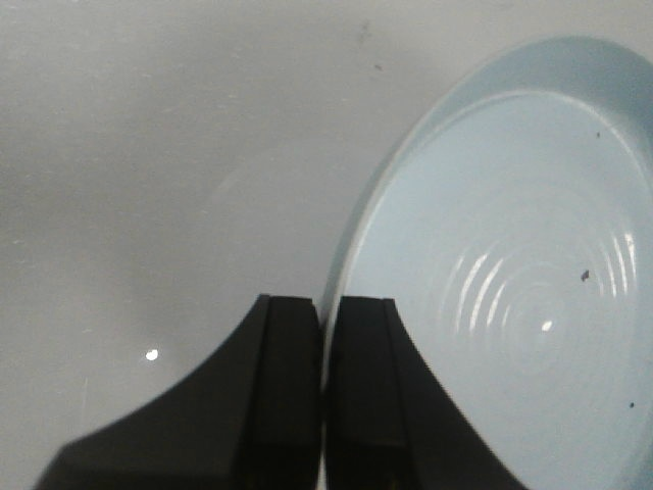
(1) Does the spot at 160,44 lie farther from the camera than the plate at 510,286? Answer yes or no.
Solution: yes
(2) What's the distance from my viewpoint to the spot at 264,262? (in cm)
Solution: 21.4 cm
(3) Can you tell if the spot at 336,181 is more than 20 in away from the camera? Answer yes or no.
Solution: no
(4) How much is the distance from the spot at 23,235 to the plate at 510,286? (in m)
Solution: 0.167 m
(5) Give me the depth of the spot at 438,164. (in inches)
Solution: 5.7 in
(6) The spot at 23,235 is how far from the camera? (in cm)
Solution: 17.9 cm
